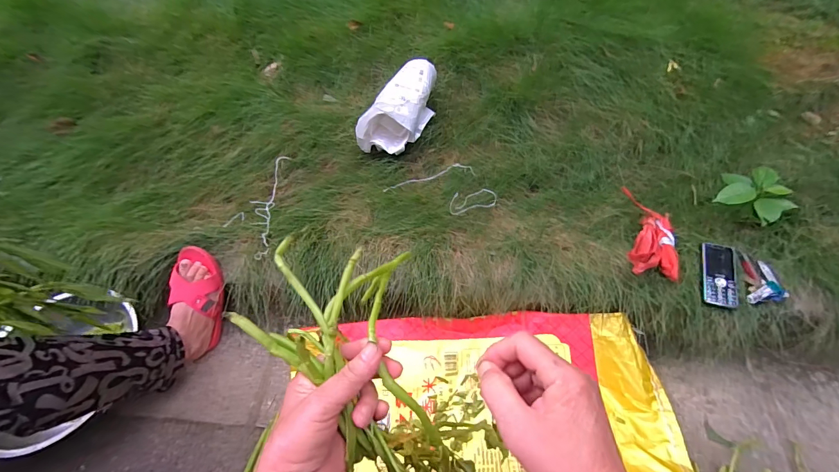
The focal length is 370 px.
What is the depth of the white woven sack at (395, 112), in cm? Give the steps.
Edge pixels: (434, 65), (365, 153)
Actual span across the view ≈ 29.2 cm
Span in pixels = √((434 - 365)² + (153 - 65)²) = 112 px
Depth = focal length · actual span / span in pixels = 370 · 29.2 / 112 = 96.5 cm
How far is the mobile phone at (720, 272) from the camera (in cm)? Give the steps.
Edge pixels: (719, 244), (720, 307)
Actual span across the view ≈ 11.9 cm
Span in pixels = √((720 - 719)² + (307 - 244)²) = 63 px
Depth = focal length · actual span / span in pixels = 370 · 11.9 / 63 = 69.9 cm
